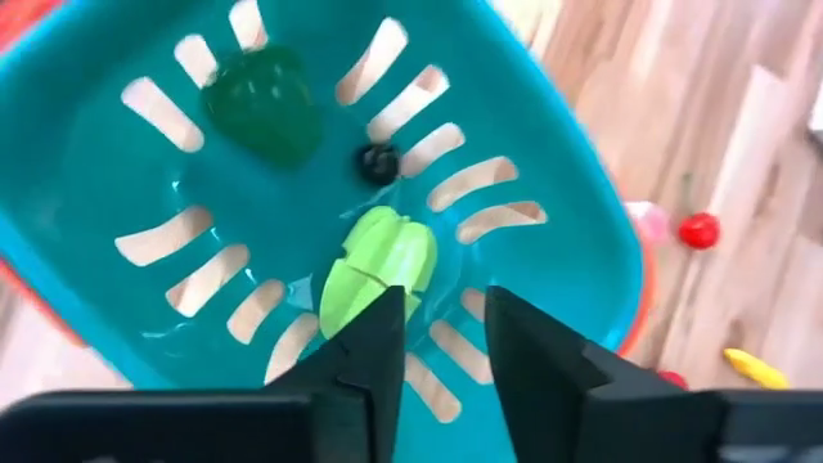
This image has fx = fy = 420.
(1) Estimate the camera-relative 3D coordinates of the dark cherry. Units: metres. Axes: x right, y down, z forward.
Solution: (-0.019, -0.043, 0.227)
